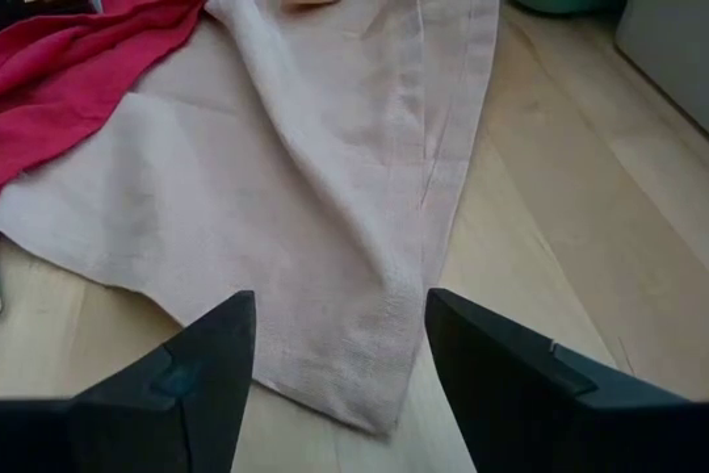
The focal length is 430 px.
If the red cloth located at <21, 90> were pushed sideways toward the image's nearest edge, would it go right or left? left
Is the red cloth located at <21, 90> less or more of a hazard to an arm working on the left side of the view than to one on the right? more
